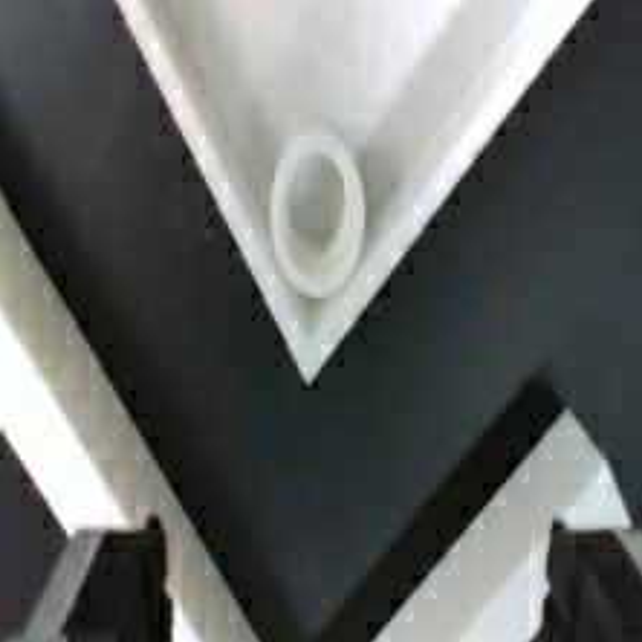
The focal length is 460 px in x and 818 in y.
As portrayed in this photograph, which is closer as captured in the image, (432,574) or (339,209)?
(339,209)

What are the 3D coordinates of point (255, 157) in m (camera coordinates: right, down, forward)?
(-0.025, -0.036, 0.177)

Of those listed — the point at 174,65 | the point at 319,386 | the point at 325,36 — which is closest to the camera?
the point at 174,65

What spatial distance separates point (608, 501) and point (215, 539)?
0.529 feet

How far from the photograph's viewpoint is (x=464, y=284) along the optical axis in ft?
0.623

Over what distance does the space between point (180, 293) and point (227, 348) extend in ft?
0.073

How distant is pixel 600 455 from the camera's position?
17.7cm

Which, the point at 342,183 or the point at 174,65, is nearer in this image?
the point at 174,65

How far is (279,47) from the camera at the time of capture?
17.1cm

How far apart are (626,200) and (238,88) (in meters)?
0.158

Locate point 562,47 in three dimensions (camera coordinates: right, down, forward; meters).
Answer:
(0.093, -0.059, 0.175)

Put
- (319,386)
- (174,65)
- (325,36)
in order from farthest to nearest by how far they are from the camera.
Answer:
(319,386), (325,36), (174,65)

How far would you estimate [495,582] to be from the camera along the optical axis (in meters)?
0.181

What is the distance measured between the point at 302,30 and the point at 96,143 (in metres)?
0.082

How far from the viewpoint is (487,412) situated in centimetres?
20.0

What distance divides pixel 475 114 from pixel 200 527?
148mm

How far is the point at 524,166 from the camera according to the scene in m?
0.183

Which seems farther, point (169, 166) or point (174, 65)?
point (169, 166)

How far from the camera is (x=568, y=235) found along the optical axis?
188 mm

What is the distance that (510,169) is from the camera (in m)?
0.182

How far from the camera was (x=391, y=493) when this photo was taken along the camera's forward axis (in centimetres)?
20.4

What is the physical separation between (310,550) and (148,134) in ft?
0.396

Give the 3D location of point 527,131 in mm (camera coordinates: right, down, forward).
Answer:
(82, -42, 180)
